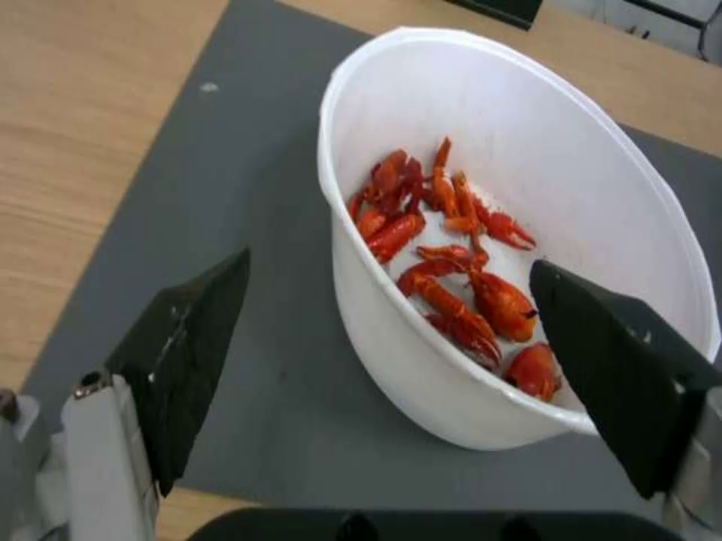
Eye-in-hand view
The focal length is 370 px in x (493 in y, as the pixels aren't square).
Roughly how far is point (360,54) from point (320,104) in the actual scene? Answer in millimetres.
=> They're about 130 millimetres apart.
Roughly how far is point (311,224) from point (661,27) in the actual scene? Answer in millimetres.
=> They're about 3229 millimetres apart.
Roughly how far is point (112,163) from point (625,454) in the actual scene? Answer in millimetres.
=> They're about 334 millimetres apart.
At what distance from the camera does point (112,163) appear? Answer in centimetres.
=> Its depth is about 28 centimetres.
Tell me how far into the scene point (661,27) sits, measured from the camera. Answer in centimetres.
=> 245 centimetres or so.
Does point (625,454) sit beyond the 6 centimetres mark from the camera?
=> yes
